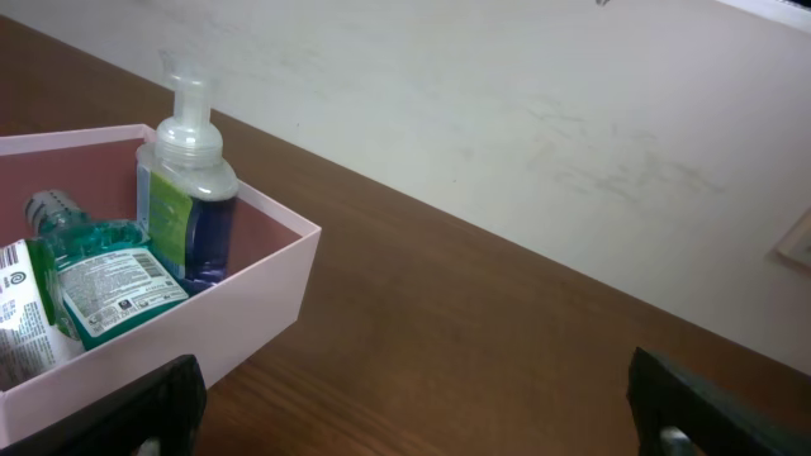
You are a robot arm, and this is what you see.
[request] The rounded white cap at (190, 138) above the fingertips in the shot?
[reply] yes
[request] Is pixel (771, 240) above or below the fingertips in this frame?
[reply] above
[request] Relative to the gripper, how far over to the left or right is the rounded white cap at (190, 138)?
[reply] left: 14.4 cm
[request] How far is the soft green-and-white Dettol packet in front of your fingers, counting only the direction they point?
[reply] 8.7 cm
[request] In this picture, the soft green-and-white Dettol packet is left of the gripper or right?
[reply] left
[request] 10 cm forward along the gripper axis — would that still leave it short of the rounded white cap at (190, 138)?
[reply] yes
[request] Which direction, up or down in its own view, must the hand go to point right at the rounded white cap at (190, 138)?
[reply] up
